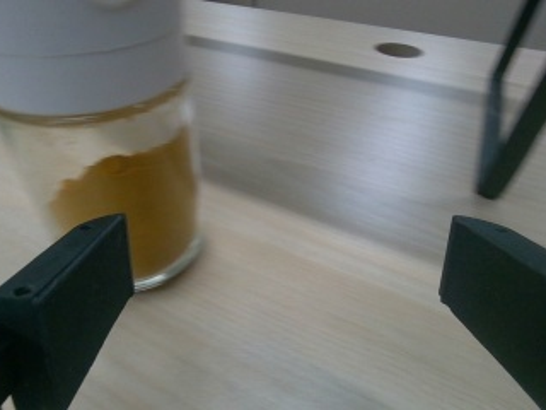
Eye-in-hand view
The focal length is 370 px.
Which is nearer in depth, the surface at <316, 86> or the surface at <357, 122>? -> the surface at <357, 122>
Where along the depth axis is the surface at <120, 99>, counting from the camera? Roughly is fine. Don't use digits. -> one hundred twenty-eight millimetres
the surface at <145, 340> vs the surface at <219, 267>, which is further away -> the surface at <219, 267>
Say how far the surface at <120, 99> is from the surface at <316, 86>. Roughly is fine. Don't use digits. -> two hundred eighty-one millimetres
How far back from the lens is the surface at <296, 210>? Roughly is fine. Don't use digits. -> two hundred thirty-six millimetres
